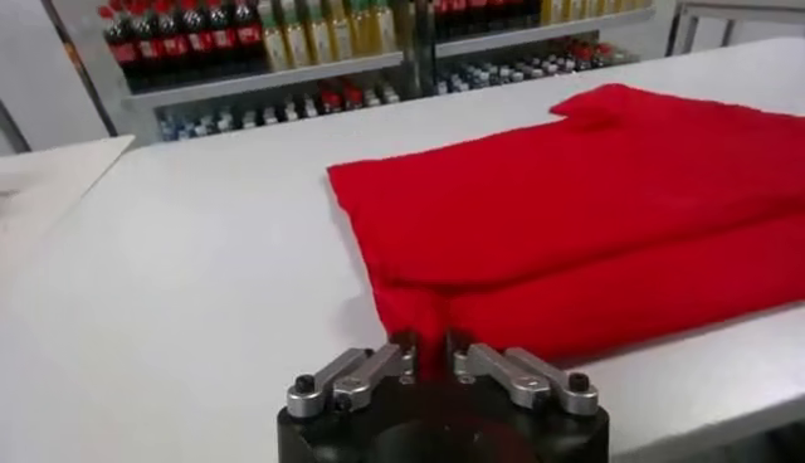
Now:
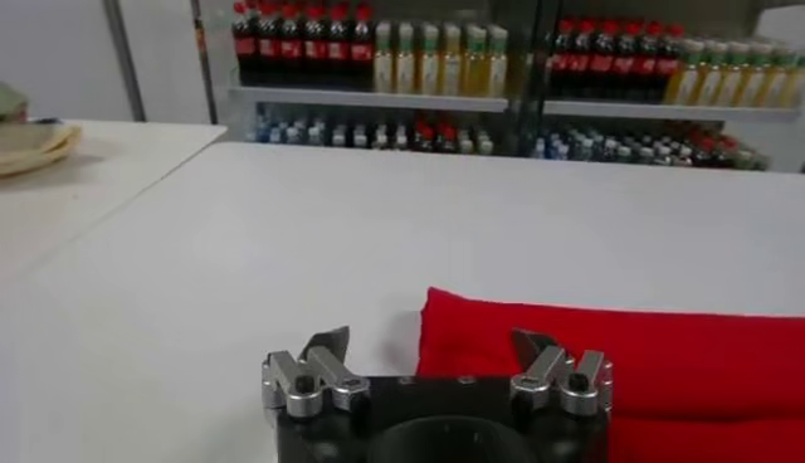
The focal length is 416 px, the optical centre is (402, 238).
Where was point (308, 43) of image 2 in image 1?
[192, 36]
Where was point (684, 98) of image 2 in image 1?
[558, 17]
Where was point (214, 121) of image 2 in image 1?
[114, 134]
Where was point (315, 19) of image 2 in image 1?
[191, 9]
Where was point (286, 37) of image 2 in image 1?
[166, 34]
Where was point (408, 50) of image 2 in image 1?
[295, 23]
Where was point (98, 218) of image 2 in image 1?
[39, 239]
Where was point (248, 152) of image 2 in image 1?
[164, 152]
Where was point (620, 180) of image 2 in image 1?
[500, 99]
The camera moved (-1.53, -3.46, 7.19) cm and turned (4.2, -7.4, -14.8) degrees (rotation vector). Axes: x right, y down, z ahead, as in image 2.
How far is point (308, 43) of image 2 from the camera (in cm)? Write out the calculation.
In image 1: (192, 36)
Lens distortion: small
With the camera's turn undone = (192, 36) rotated by (-4.2, 7.4, 14.8) degrees = (310, 44)
Disparity in x = 310 - 308 = 2 px, too small to triangulate
Estimated depth ≈ 125.7 cm
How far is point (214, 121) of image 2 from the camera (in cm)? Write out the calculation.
In image 1: (114, 134)
Lens distortion: small
With the camera's turn undone = (114, 134) rotated by (-4.2, 7.4, 14.8) degrees = (220, 115)
Disparity in x = 220 - 214 = 6 px, too small to triangulate
Estimated depth ≈ 124.7 cm
